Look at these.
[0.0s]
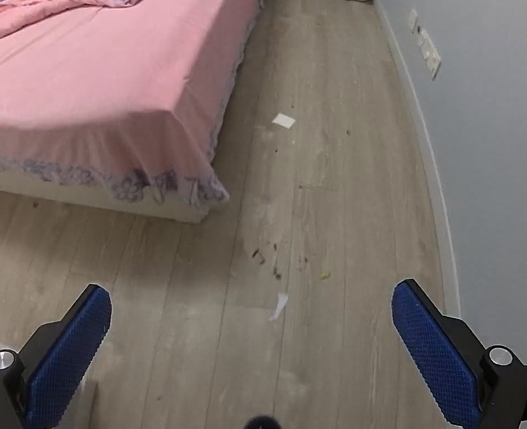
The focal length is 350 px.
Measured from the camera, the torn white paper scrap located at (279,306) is 91.2 cm away.
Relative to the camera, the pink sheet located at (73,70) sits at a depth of 70.9 cm.
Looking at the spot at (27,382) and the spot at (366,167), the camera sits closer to the spot at (27,382).
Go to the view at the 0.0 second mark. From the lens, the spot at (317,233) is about 103.6 cm away.
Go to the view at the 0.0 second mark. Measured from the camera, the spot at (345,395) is 78.2 cm away.
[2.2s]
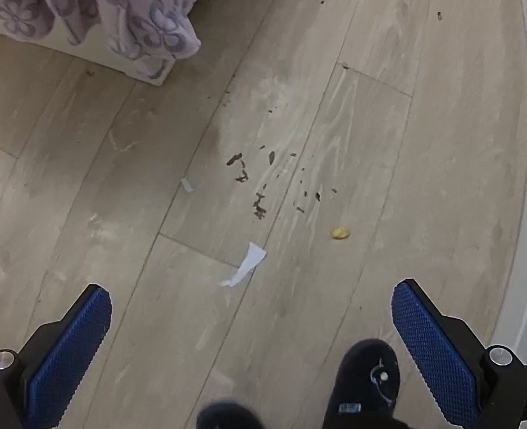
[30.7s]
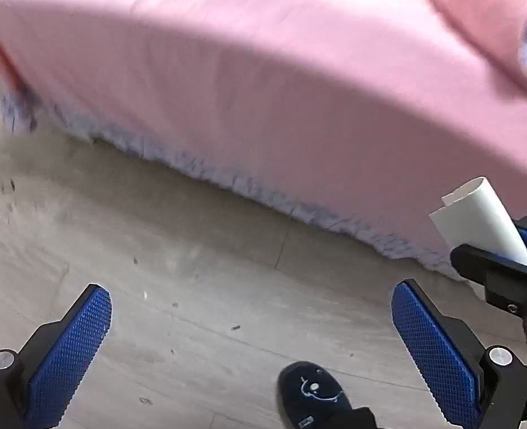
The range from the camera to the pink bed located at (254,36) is 31.7 cm.
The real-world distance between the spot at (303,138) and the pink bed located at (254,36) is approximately 15.7 cm.
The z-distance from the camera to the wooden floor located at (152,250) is 69.8 cm.
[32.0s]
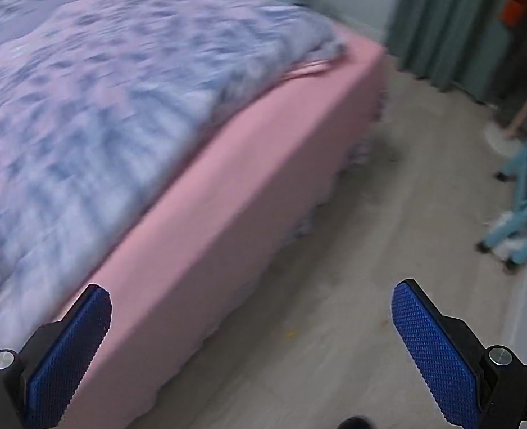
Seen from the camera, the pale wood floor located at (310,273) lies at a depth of 95.4 cm.
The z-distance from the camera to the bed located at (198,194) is 49.6 cm.
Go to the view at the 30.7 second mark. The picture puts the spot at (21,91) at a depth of 51.8 cm.
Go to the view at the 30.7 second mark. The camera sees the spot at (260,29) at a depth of 31.7 cm.
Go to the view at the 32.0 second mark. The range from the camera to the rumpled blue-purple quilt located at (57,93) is 59.3 cm.
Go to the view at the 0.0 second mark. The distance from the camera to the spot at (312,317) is 89.7 cm.
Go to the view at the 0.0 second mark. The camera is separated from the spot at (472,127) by 88.6 cm.
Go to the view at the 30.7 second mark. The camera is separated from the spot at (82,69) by 44.1 cm.
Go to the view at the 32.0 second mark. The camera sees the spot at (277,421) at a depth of 74.8 cm.
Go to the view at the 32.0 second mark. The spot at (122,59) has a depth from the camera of 65.1 cm.
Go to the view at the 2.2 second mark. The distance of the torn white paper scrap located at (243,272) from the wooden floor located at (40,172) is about 42.6 cm.
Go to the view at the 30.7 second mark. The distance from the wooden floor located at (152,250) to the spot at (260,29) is 52.0 cm.
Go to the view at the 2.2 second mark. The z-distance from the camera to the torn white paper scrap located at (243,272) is 54.9 cm.
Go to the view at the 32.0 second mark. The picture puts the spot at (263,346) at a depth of 84.7 cm.
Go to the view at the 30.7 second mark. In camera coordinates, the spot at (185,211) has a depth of 73.0 cm.
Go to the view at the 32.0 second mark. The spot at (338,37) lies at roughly 67.3 cm from the camera.
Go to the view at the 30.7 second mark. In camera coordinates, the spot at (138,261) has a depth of 68.9 cm.
